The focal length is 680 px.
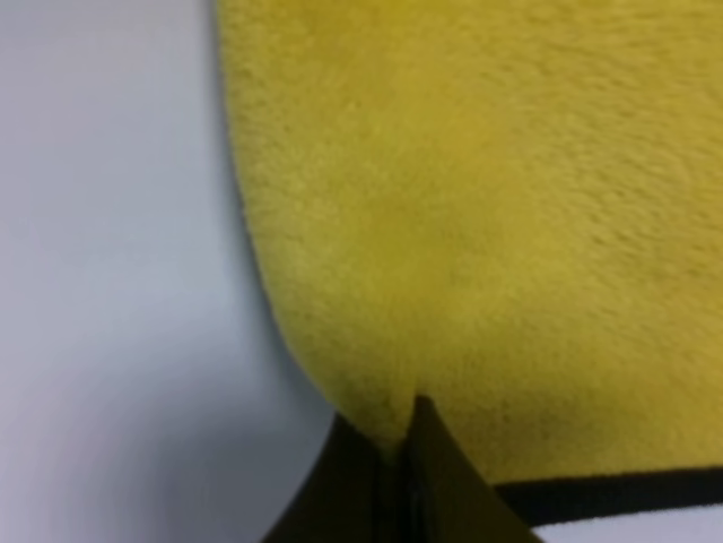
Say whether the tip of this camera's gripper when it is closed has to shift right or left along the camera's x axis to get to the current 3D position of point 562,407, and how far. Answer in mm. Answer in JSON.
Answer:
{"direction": "right", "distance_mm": 33}

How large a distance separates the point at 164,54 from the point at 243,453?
0.194ft

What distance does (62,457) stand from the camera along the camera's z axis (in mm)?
119

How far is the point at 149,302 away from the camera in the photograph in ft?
0.36

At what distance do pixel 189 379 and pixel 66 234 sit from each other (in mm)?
31

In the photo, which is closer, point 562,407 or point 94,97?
point 94,97

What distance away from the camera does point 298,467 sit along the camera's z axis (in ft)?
0.40

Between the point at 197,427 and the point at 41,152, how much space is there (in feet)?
0.17

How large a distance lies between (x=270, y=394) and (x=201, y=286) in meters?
0.02

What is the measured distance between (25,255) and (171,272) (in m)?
0.02

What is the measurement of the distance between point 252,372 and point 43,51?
58 millimetres

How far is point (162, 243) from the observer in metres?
0.11

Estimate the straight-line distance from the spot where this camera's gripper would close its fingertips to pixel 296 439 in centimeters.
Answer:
1.6

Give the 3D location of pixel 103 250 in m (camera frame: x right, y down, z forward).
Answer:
(-0.040, -0.004, 0.108)

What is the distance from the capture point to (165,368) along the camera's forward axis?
0.377 ft

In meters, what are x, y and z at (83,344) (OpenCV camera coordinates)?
(-0.045, 0.011, 0.113)

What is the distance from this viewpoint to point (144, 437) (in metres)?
0.12

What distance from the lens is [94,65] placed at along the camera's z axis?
0.322 feet

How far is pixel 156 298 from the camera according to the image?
11.1 centimetres

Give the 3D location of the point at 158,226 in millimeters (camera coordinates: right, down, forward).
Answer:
(-32, -8, 108)

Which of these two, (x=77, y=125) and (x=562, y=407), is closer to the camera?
(x=77, y=125)

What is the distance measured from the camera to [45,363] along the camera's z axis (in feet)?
0.37

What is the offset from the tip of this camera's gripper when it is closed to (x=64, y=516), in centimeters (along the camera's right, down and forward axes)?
(-5.7, 1.2, 0.2)
